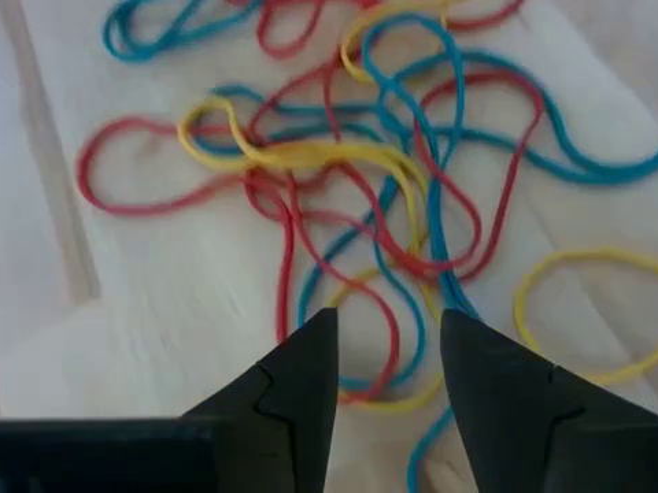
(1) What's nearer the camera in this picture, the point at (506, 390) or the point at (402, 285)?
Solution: point at (506, 390)
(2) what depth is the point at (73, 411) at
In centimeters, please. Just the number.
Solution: 13.5
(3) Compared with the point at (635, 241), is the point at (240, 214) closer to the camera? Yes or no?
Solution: no
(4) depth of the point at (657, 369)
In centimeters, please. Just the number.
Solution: 10.3
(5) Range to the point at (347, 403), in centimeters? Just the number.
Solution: 11.7
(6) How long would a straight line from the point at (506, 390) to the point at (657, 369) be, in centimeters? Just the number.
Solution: 6.2
